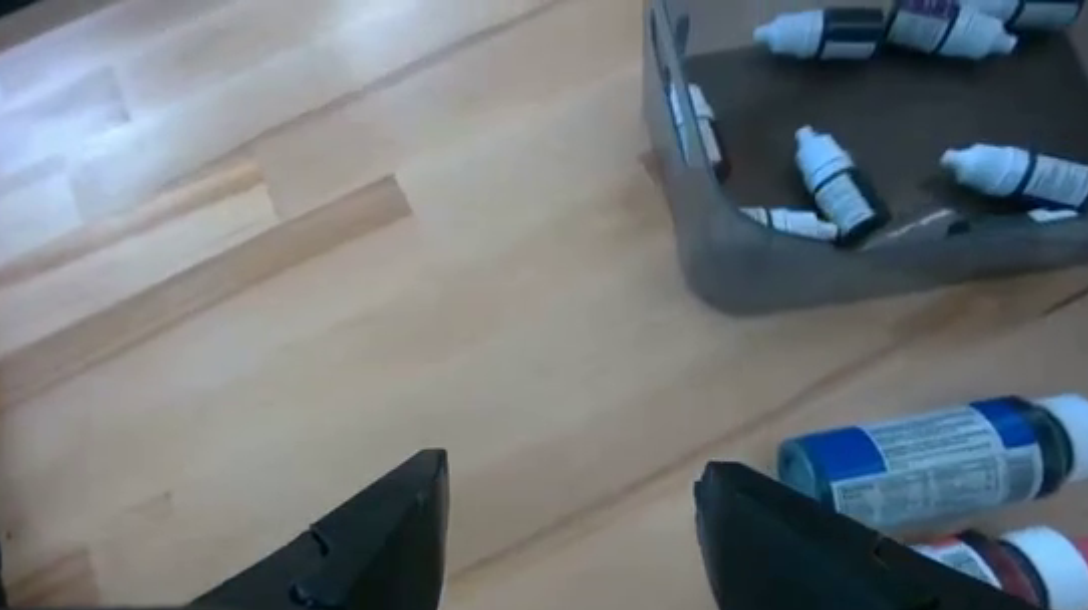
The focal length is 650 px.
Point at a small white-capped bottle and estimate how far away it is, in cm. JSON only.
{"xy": [1008, 171], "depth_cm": 23.3}
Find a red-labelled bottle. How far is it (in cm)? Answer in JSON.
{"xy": [1040, 564], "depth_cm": 18.9}
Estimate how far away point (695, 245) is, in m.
0.236
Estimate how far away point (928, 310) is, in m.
0.242
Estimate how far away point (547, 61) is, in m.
0.289
